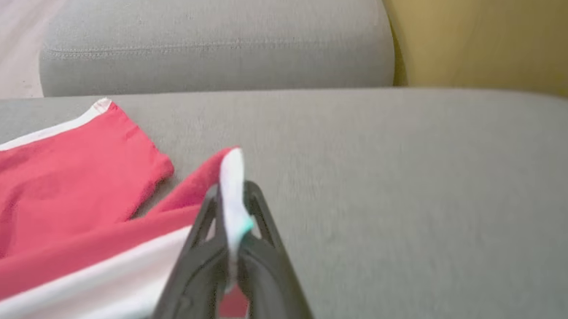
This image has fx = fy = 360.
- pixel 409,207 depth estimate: 10.9 inches.
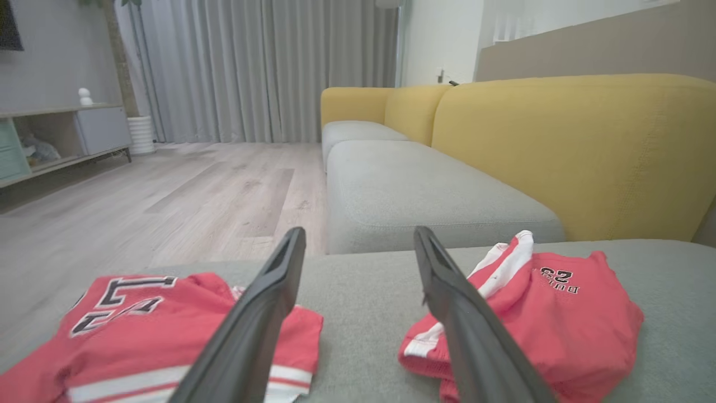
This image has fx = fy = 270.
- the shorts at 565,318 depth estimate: 9.8 inches.
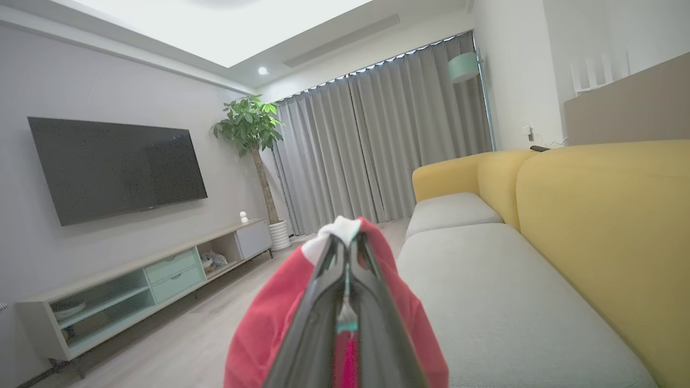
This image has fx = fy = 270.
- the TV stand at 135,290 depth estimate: 70.5 inches.
